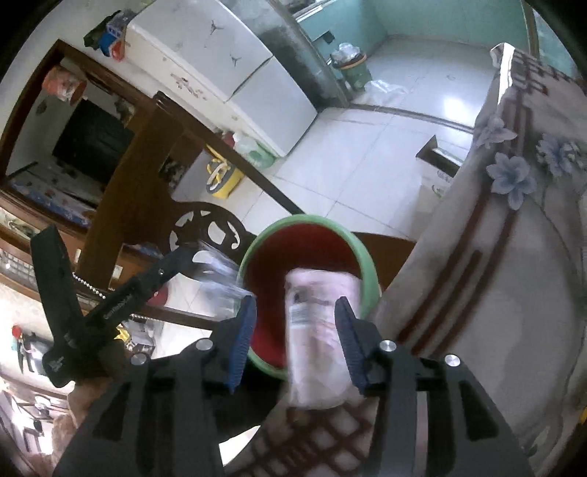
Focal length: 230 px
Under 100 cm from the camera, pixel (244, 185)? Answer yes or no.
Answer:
No.
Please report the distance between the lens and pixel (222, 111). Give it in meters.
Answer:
~1.227 m.
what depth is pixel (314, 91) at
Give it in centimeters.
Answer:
~143.8 cm.
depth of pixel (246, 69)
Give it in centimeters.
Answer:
~101.6 cm.
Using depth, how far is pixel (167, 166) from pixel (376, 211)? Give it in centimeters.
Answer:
~290.1 cm.
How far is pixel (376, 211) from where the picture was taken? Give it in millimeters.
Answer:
~1018 mm.
